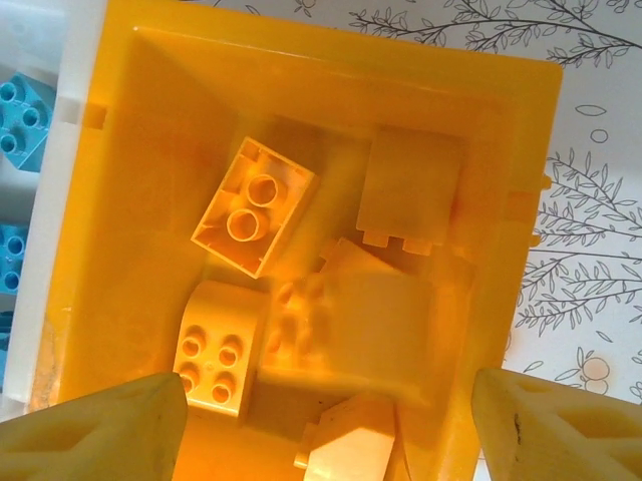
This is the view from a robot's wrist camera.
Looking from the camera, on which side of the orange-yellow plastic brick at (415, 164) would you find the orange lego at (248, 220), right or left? left
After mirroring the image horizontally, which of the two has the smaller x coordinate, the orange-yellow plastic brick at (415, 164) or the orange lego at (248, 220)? the orange-yellow plastic brick
